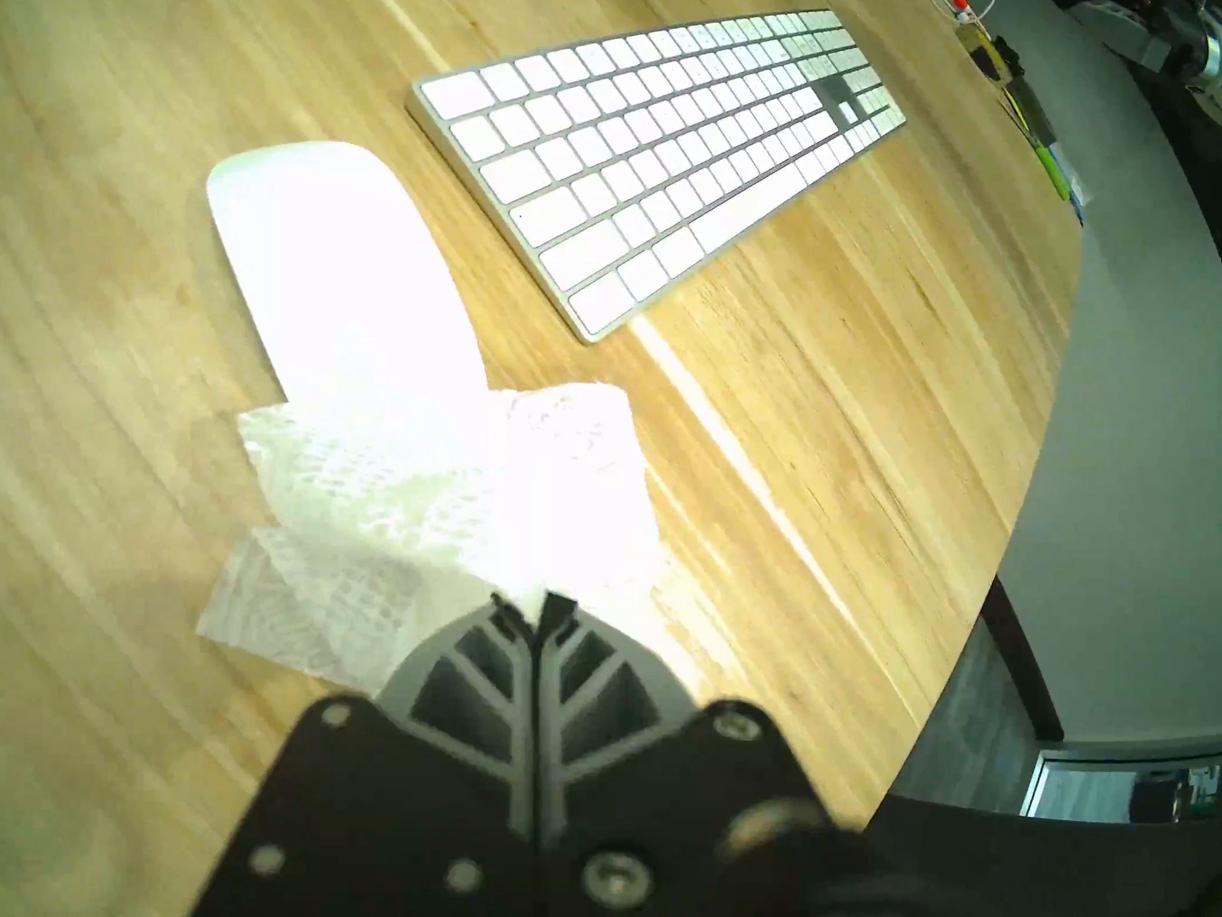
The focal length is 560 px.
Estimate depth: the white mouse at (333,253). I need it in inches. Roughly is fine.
6 inches.

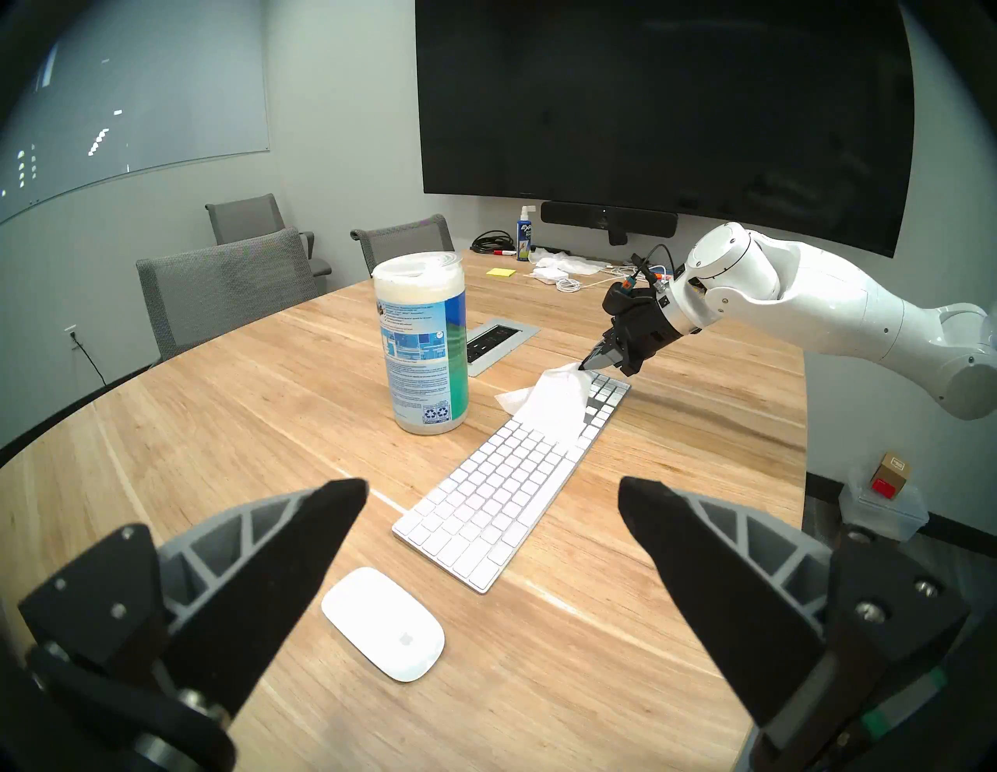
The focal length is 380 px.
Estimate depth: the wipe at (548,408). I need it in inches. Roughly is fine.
22 inches.

